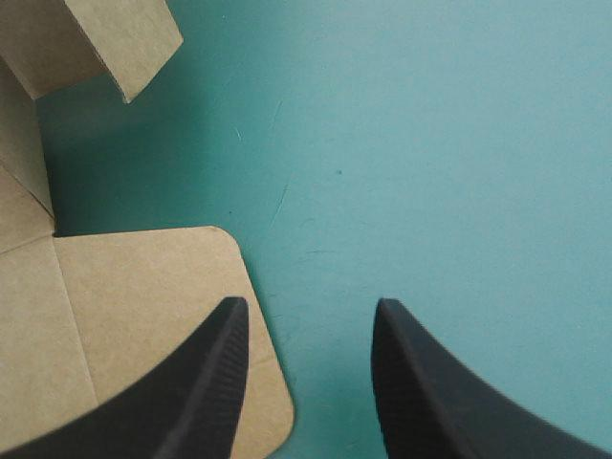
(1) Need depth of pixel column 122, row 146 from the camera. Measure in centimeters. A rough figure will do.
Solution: 32
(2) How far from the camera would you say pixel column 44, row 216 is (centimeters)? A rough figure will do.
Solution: 28
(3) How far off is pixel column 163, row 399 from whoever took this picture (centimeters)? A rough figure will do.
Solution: 7
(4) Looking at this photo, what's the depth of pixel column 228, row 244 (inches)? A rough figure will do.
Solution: 11
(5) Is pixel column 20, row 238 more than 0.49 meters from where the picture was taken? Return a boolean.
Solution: False
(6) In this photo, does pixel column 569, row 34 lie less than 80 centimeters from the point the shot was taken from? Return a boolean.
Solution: True
